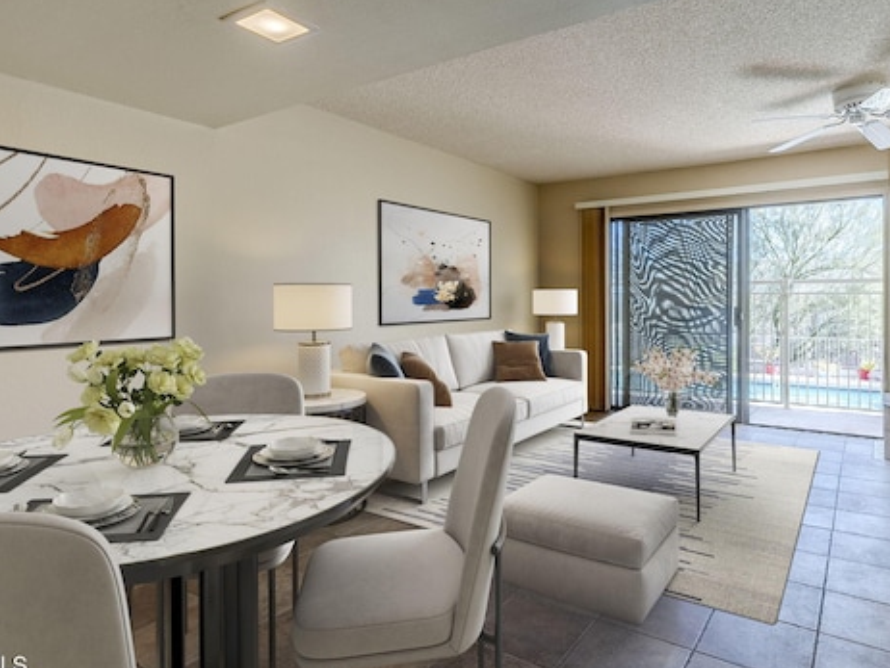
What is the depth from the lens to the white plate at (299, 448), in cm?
147.7
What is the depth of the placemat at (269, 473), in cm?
141.0
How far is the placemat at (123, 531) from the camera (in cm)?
110.0
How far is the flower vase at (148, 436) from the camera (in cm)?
142.9
